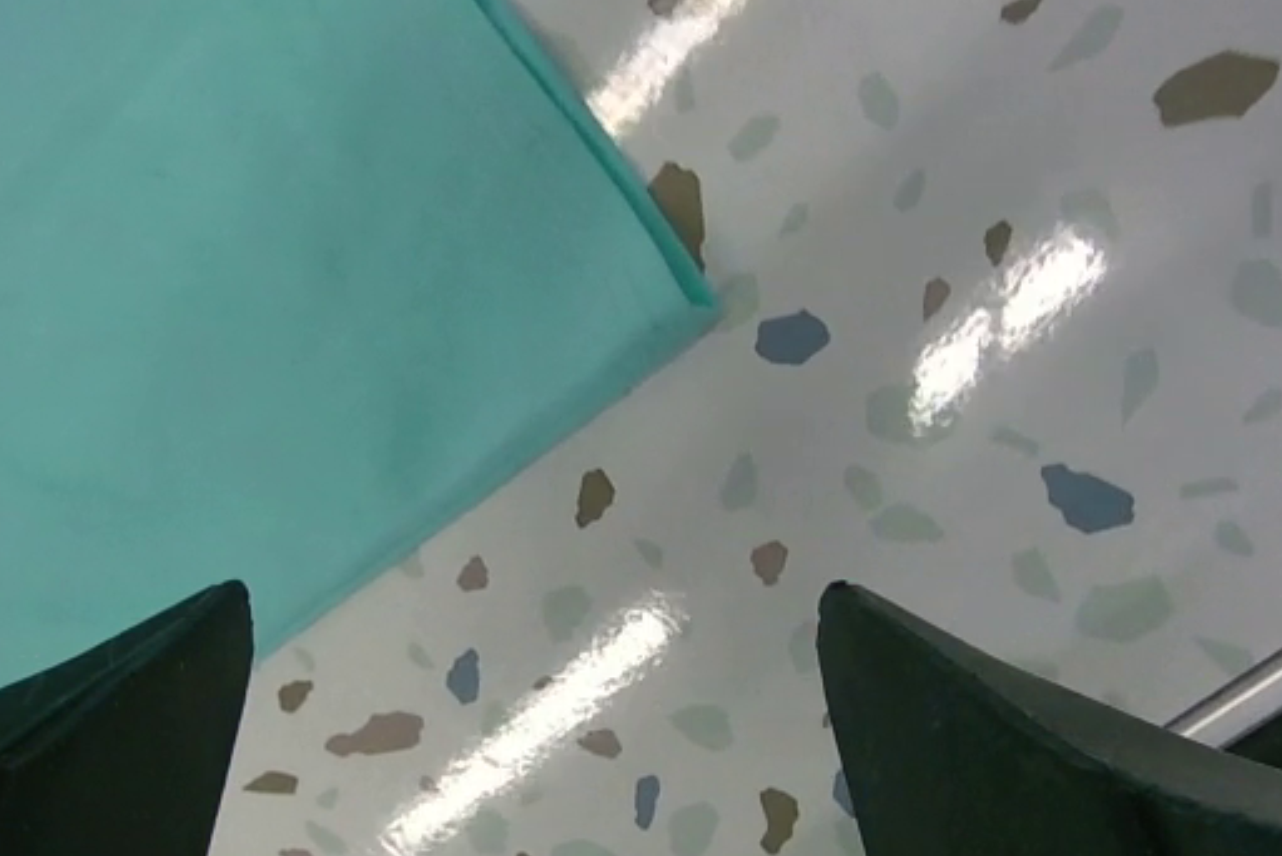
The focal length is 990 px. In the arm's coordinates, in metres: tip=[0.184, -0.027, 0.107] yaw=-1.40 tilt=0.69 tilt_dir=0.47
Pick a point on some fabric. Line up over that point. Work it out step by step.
Fabric: at (179, 239)
Spot straight below the gripper: (627, 482)
Offset right in the image ≈ -0.113 m
Offset up in the image ≈ 0.057 m
Image right, in the arm's axes = (cos(yaw), sin(yaw)) = (cos(-1.40), sin(-1.40)) = (0.170, -0.985)
Image up, in the arm's axes = (-sin(yaw), cos(yaw)) = (0.985, 0.170)
Move = offset right × image right + offset up × image up = -0.113 × (0.170, -0.985) + 0.057 × (0.985, 0.170) = (0.037, 0.121) m
Goal = tip + move = (0.184, -0.027) + (0.037, 0.121) = (0.221, 0.094) m
Length of the move = √(0.037² + 0.121²) = 0.127 m
Lined up before moving (within 0.02 m)? 0.127 ≥ 0.02, so no
